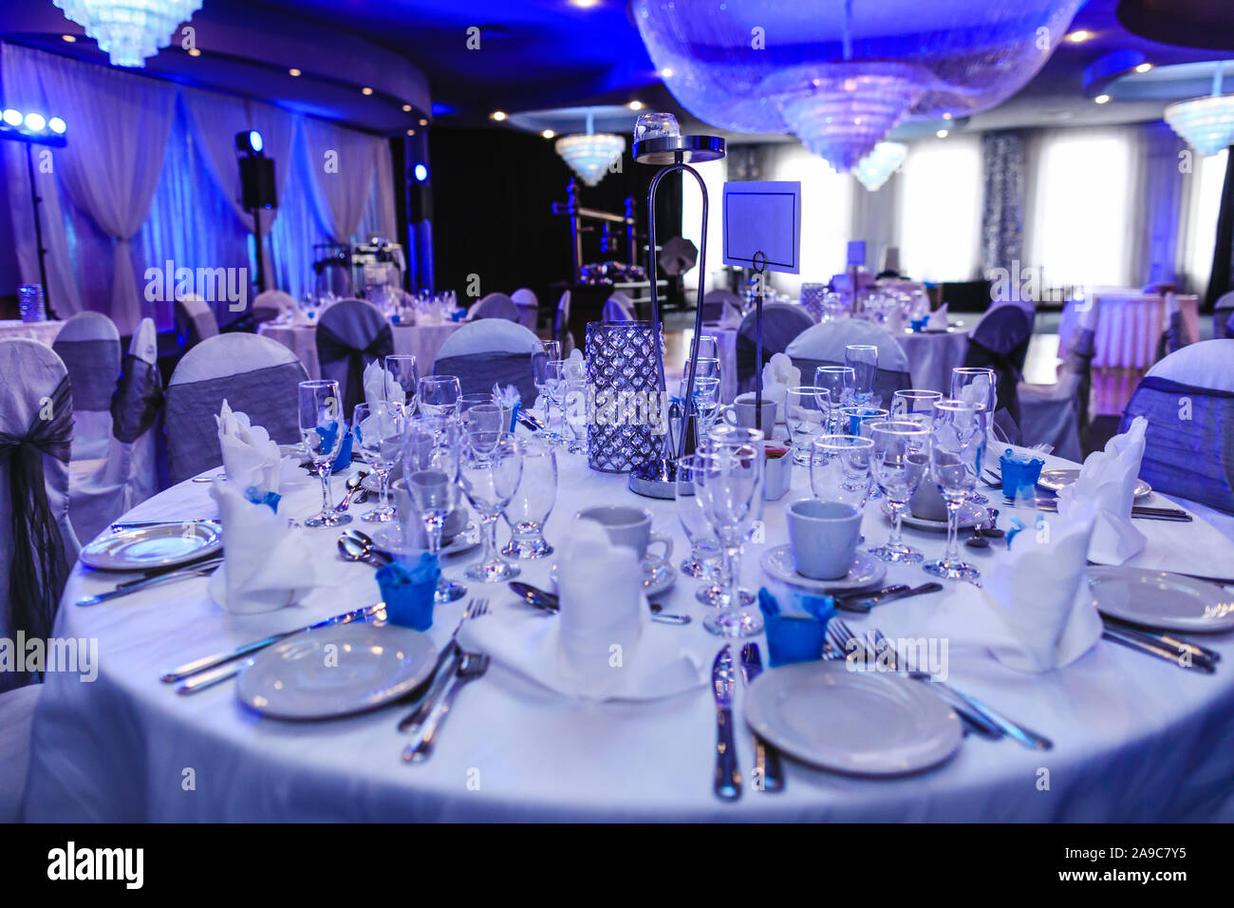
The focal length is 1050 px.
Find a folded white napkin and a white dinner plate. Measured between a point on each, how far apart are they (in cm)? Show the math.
Folded white napkin: pixel (590, 632), depth ≈ 83.0 cm
White dinner plate: pixel (851, 719), depth ≈ 79.4 cm
Difference in the image plane ≈ 20.8 cm
Depth difference = 83.0 - 79.4 = 3.6 cm
Distance = sqrt(difference in the image plane^2 + depth difference^2) = sqrt(20.8^2 + 3.6^2) = 21.1 cm
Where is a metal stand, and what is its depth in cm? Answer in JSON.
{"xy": [674, 163], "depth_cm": 134.2}
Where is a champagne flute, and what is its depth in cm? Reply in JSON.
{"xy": [954, 477], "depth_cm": 108.7}
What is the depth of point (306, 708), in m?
0.81
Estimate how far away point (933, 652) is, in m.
0.90
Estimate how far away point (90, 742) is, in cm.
94.1
